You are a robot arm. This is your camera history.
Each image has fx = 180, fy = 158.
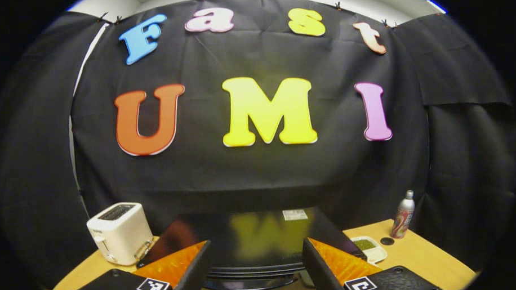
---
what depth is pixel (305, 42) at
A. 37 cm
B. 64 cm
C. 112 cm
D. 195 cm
B

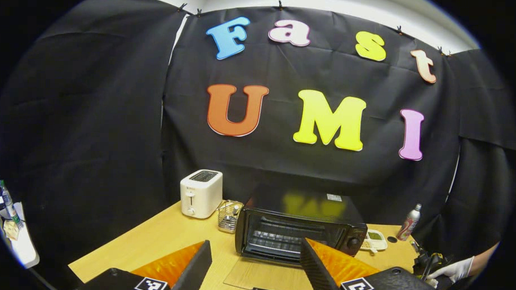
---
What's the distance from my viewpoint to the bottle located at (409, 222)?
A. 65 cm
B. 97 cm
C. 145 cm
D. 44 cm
D

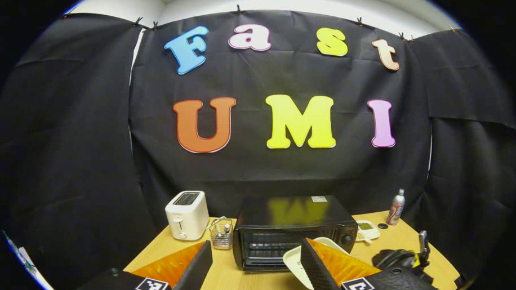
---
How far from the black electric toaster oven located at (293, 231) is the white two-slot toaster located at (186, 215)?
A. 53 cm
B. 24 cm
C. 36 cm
C

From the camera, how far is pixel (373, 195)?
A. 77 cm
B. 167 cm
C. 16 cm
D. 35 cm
A

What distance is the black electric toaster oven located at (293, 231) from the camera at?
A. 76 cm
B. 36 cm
B

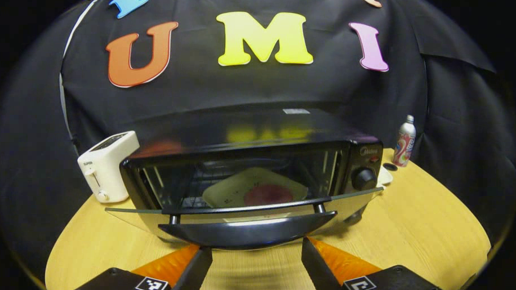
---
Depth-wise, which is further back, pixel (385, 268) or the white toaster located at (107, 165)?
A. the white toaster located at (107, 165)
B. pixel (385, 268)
A

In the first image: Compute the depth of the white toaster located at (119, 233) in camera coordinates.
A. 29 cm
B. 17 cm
A

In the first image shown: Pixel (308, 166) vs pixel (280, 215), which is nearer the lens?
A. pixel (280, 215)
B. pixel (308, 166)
A

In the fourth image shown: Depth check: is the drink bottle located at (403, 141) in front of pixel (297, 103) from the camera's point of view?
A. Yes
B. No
A

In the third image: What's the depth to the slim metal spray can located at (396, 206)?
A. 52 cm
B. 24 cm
A

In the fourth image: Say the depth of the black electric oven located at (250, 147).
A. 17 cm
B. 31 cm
A

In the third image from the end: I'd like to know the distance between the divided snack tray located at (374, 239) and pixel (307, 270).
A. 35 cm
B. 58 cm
B

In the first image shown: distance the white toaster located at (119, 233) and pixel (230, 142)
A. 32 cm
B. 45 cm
B

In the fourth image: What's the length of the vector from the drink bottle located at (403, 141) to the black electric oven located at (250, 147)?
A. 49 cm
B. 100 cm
A

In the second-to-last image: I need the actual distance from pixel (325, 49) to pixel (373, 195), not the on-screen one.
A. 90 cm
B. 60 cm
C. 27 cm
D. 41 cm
A

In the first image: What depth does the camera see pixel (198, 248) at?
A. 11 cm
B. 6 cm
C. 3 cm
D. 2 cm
A

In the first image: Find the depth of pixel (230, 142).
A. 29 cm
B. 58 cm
B

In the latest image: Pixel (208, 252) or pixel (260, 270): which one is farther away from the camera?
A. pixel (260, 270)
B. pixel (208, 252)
A

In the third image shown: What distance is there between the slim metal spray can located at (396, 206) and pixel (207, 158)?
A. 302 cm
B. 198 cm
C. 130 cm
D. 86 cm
D

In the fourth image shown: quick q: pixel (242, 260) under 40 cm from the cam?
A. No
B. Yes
B

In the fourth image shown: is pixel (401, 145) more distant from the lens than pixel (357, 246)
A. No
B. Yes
B

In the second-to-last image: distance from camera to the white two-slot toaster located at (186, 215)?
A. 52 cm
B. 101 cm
A

